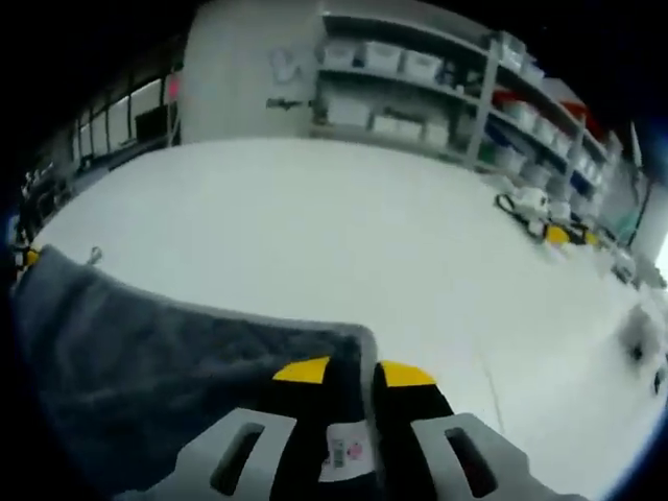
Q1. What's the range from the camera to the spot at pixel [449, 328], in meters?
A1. 0.153 m

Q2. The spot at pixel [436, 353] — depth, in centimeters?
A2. 13.5 cm

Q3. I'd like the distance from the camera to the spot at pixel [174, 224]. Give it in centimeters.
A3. 21.2 cm

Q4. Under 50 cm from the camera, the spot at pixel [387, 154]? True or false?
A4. false

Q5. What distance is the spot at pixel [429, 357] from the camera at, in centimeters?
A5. 13.2 cm

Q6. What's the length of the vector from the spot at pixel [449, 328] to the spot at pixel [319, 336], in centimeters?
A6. 9.9 cm

